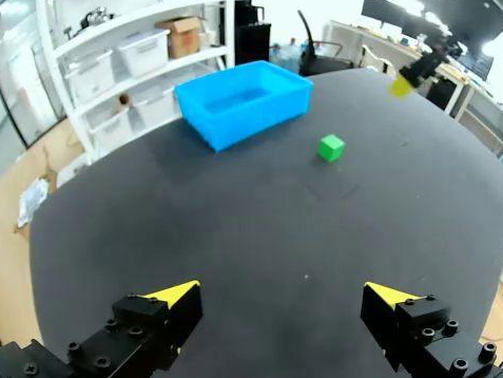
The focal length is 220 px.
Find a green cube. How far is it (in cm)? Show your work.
Pixel: (332, 147)
Edges: (331, 134), (331, 162)
Apparent span = 162 - 134 = 28 px
Real span ≈ 4.7 cm
Distance from the camera = focal length * real span / apparent span = 220 * 4.7 / 28 = 36.9 cm
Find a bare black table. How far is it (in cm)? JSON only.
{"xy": [252, 231], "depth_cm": 27.8}
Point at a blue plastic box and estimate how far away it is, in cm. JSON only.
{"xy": [252, 125], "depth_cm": 36.9}
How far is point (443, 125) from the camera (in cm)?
52.7
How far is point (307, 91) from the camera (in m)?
0.397
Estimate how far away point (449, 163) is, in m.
0.416
